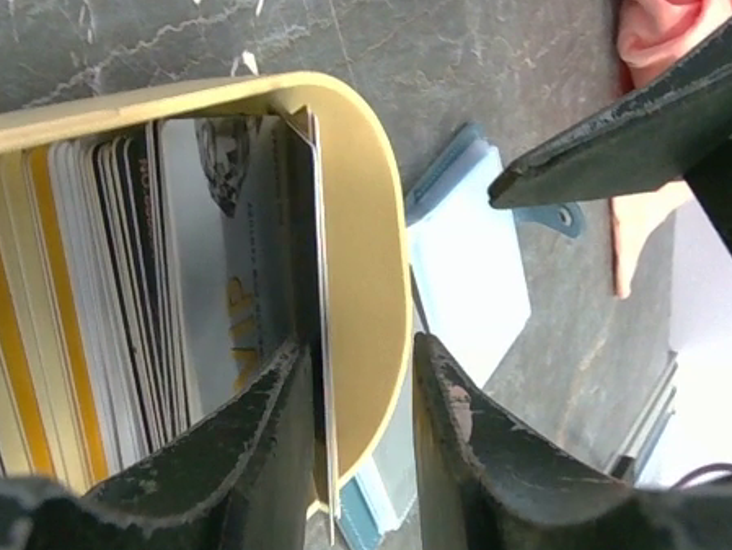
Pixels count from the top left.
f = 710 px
distance from camera to the surface at (436,155) (cm)?
28.9 centimeters.
What's farther from the viewpoint: the surface at (54,496) or the surface at (530,403)?
The surface at (530,403).
Now determine: the surface at (685,359) or the surface at (610,306), which is farther from the camera?
The surface at (685,359).
how far away is the surface at (136,322) from the camera in this shot
Give it in cm.
14.2 centimeters.
Measure how far the surface at (436,155) and the surface at (685,359) are from each other. Give it in cm.
60.7 centimeters.
Camera-to-surface at (281,454) range (cm)?
9.1 centimeters.
what is distance between the surface at (54,496) and the surface at (530,403)
Give it in cm.
39.9 centimeters.
So how far is the surface at (281,454) from the surface at (136,322) (cm)?
6.3 centimeters.
